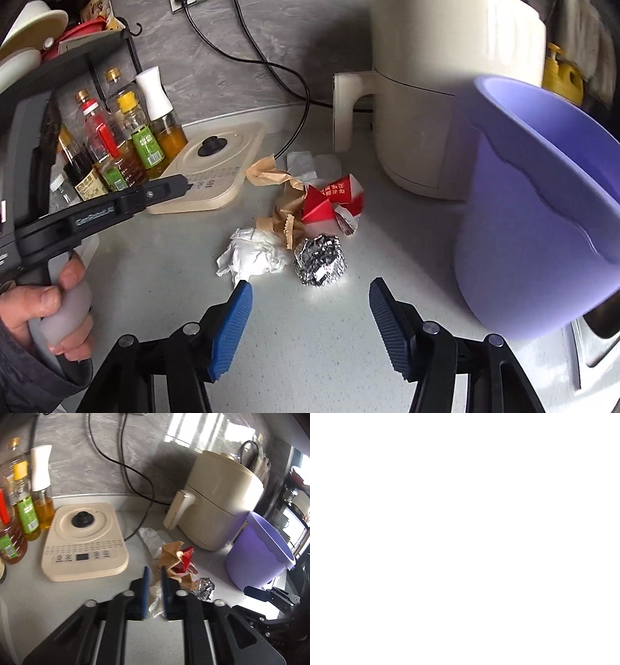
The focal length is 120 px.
> Say whether the speckled pale counter at (x=152, y=641) sits closer to the lens than the spot at (x=87, y=460) does.
yes
> is the camera less than 7 centimetres away from the spot at (x=76, y=576)
no
> If I'm looking through this camera, how far away is the spot at (x=83, y=486)? Give it in centimeters.
around 27.9 centimetres
> Is the spot at (x=160, y=451) located more distant from the camera compared to the spot at (x=259, y=536)?
yes
